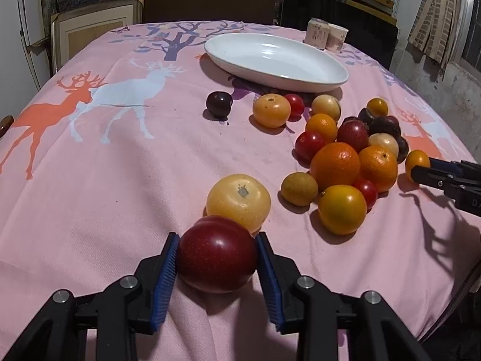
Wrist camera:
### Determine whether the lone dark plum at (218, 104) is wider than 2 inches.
no

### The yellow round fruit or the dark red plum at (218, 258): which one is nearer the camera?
dark red plum

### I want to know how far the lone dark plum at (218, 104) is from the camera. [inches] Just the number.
9.4

